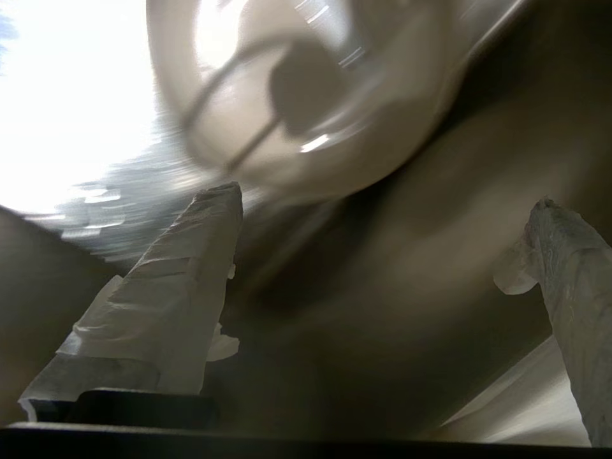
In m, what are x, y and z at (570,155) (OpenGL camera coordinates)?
(0.135, 0.038, -0.197)

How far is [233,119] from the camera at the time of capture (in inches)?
11.61

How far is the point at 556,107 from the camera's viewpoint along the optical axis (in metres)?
0.216

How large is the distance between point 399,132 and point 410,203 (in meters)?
0.060

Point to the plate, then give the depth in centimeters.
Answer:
(320, 96), 29.4 centimeters

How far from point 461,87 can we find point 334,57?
94 millimetres

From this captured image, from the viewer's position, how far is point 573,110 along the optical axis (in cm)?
20.7

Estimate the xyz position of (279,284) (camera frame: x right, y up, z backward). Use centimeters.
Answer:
(-2.0, -4.3, -32.6)

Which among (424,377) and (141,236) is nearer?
(424,377)

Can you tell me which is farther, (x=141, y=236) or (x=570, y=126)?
(x=141, y=236)

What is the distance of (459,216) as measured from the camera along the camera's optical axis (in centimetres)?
23.3

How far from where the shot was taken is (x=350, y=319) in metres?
0.253

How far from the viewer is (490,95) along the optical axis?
0.260 m

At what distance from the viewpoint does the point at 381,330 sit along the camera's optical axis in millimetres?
231

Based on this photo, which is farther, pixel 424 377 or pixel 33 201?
pixel 33 201

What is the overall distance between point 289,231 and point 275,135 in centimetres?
7.7

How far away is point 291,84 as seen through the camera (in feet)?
0.946

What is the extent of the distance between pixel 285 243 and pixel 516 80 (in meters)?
0.203
